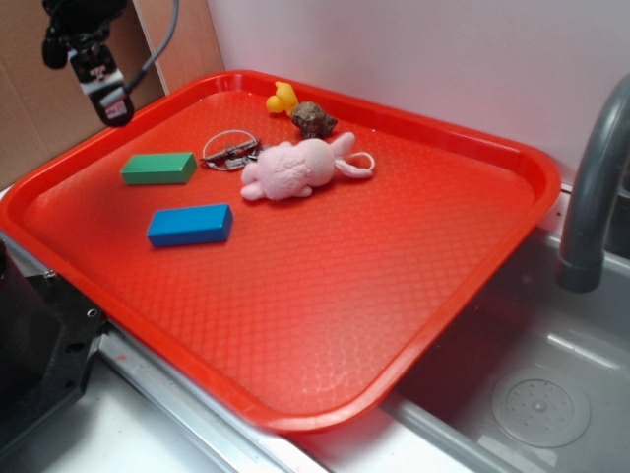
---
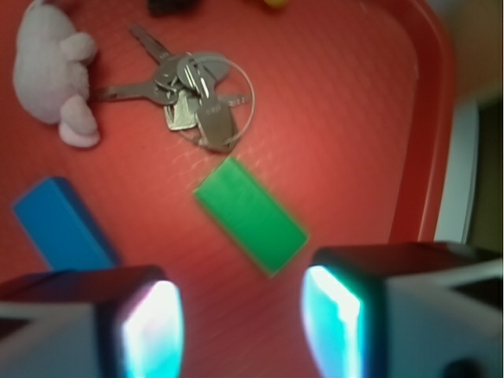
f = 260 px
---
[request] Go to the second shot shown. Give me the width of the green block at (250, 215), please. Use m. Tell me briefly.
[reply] I'd say 0.031 m.
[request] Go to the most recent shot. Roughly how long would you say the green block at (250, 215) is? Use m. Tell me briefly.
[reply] 0.063 m, roughly.
